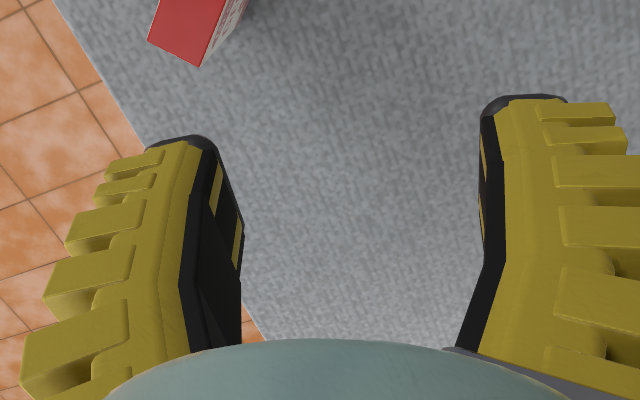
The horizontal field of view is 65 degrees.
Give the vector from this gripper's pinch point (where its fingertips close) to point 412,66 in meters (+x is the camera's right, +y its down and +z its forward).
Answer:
(0.047, -0.077, 0.177)

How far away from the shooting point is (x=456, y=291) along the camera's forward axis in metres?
0.38

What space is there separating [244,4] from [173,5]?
2.91 inches

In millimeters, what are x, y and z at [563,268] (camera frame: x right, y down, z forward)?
(33, 9, 69)

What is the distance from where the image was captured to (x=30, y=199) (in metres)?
1.38

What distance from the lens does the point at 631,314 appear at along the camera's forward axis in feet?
0.20

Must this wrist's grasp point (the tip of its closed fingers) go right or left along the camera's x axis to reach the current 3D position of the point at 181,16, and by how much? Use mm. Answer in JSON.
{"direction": "left", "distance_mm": 62}

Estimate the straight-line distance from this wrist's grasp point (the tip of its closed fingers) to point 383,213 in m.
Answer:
0.23

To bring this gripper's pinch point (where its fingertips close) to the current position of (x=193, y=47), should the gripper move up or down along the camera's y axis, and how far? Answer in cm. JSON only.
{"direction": "up", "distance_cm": 6.1}

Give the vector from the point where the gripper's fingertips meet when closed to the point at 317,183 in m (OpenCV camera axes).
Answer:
(-0.009, -0.010, 0.220)

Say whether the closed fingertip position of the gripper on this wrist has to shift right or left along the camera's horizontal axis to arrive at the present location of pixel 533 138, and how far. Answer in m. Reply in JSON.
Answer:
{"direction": "right", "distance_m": 0.033}

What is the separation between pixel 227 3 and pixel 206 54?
2.2cm

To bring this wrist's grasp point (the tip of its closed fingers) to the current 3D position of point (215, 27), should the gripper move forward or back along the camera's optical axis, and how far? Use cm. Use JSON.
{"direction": "forward", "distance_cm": 8.4}

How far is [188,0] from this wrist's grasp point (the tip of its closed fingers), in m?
0.12

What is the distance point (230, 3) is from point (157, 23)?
0.100ft

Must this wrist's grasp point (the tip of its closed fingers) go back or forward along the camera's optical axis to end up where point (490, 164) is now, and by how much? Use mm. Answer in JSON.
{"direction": "back", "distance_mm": 24}

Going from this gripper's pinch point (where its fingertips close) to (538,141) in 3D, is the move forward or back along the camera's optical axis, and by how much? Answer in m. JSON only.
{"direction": "back", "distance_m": 0.025}

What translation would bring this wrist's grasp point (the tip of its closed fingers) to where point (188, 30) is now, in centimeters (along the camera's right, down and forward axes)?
(-6.0, -6.7, 8.4)

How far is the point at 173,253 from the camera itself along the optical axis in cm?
8.9

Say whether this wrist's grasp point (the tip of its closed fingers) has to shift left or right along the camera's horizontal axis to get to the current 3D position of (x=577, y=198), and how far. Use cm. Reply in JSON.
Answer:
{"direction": "right", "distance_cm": 3.4}
